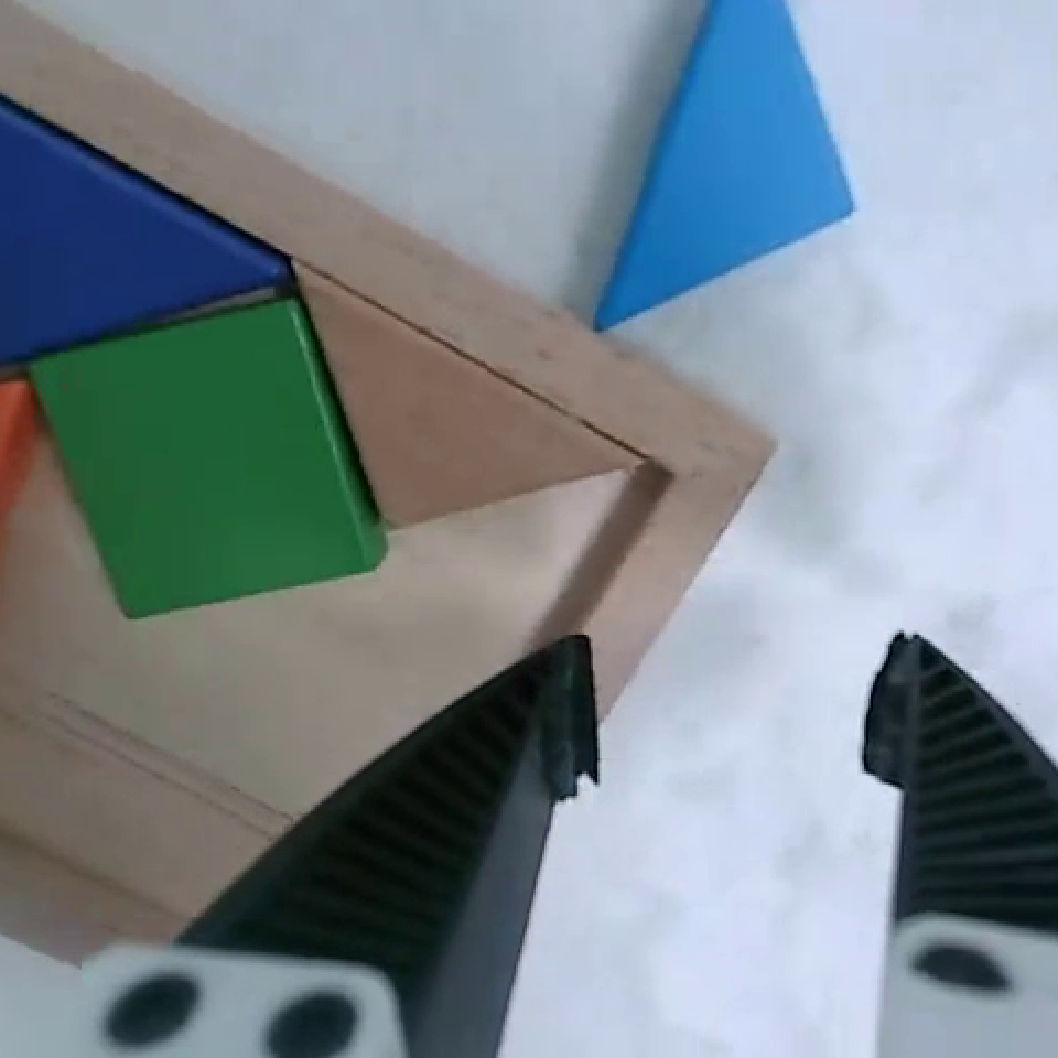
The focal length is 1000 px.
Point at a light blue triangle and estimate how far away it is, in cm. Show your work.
Position in the image: (730, 155)
Edge pixels: (655, 151), (842, 217)
Size in the image = sqrt((842 - 655)^2 + (217 - 151)^2) = 198 px
True size ≈ 2.4 cm
Distance = focal length * true size / size in the image = 1000 * 2.4 / 198 = 12.1 cm
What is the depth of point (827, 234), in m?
0.13
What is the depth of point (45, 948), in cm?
15.5
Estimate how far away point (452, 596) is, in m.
0.15
